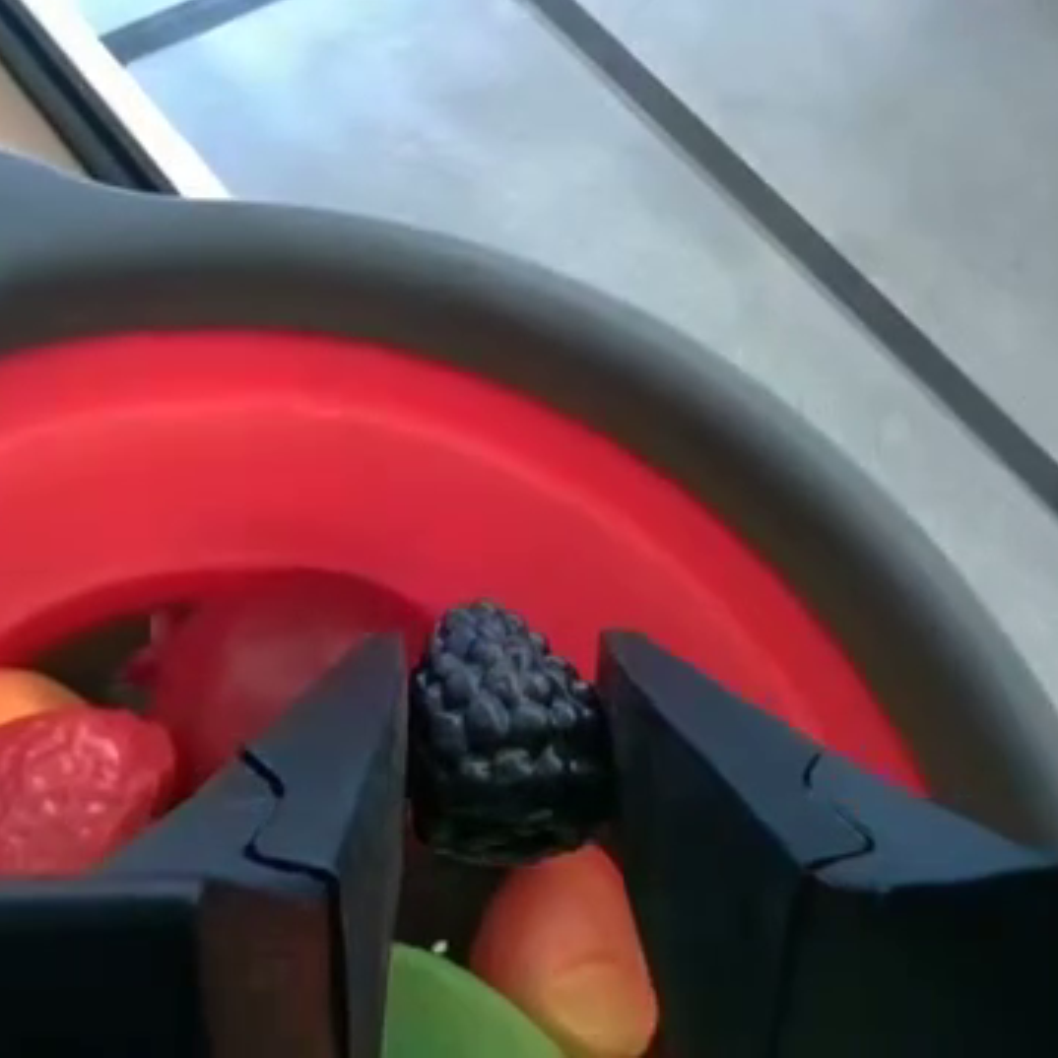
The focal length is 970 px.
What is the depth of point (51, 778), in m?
0.115
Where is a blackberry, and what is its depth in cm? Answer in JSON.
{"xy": [509, 737], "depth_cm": 9.6}
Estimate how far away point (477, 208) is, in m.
1.482
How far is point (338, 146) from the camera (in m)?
1.493
